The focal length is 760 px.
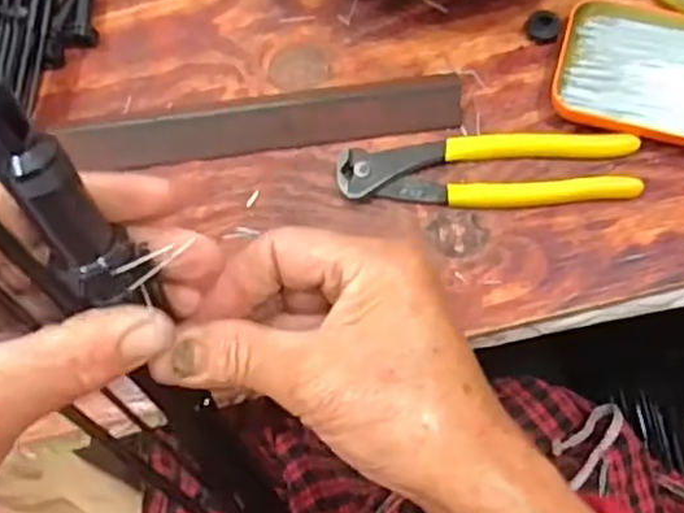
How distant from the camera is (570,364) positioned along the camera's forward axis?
3.306ft

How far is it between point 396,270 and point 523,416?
35.3 cm

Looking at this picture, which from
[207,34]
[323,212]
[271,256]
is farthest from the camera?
[207,34]

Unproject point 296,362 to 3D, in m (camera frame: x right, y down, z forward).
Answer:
(-0.014, 0.035, 0.252)

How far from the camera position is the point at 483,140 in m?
0.426

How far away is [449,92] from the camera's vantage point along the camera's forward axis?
1.439ft

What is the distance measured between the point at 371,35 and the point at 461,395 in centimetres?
28.8

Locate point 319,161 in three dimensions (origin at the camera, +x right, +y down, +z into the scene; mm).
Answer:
(-11, -54, 446)

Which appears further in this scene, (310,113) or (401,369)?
(310,113)

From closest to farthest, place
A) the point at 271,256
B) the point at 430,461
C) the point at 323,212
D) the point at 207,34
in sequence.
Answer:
1. the point at 430,461
2. the point at 271,256
3. the point at 323,212
4. the point at 207,34

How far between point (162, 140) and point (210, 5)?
0.098 meters

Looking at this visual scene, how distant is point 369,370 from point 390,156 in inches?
8.04

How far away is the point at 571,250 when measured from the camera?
1.362ft

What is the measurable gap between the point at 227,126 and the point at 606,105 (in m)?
0.218

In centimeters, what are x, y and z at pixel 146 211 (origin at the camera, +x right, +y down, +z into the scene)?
(-5.9, -1.3, 24.1)

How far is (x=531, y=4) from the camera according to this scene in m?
0.463

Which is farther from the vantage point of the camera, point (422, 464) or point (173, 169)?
point (173, 169)

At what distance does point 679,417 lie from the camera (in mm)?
958

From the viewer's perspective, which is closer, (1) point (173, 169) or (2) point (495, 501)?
(2) point (495, 501)

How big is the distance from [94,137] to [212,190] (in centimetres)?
6.8

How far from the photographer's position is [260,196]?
0.445m

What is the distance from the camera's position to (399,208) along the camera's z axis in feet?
1.416

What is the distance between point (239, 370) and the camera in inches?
10.26
